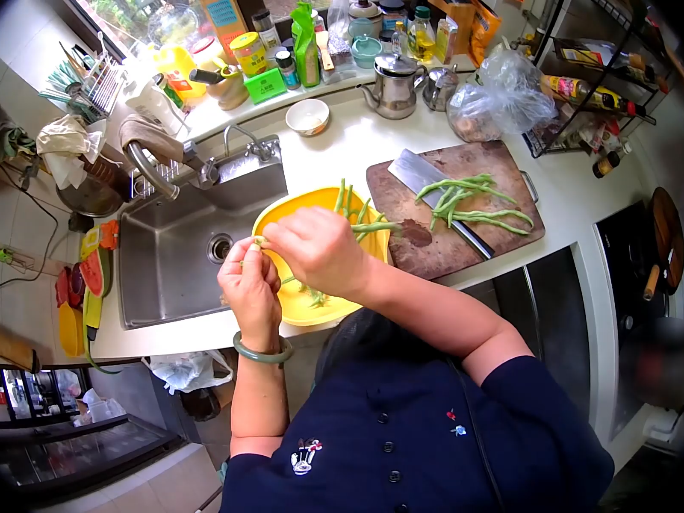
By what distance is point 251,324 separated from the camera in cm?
26.3

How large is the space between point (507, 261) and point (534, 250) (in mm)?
95

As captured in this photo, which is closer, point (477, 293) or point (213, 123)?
point (213, 123)

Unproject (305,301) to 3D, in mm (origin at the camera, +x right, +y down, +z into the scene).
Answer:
(-77, 95, 543)

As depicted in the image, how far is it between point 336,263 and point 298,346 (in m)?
1.28

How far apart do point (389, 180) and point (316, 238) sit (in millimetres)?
380

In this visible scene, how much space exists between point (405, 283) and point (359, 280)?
0.06 meters

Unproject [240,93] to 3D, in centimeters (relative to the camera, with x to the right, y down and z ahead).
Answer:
(-27.3, -44.1, 57.7)

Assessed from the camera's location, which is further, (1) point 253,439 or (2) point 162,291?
(2) point 162,291

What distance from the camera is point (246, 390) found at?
287 millimetres

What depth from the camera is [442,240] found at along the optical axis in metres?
0.53

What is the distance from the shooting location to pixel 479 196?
1.748ft

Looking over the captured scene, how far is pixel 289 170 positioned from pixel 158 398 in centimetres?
180.0

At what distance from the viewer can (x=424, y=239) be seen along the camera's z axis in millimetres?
532

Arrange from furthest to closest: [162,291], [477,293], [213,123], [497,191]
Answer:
[477,293] → [162,291] → [213,123] → [497,191]

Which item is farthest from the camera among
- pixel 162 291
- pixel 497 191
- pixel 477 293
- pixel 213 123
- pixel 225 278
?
pixel 477 293

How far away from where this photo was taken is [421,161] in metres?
0.56

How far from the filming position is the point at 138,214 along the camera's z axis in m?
0.94

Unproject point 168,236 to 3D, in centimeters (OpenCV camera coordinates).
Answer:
(-66.9, -7.0, 85.5)

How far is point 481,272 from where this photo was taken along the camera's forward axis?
1.789 feet

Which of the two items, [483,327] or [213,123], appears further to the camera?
[213,123]

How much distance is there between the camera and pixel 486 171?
0.55 meters

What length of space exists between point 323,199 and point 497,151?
1.550 ft
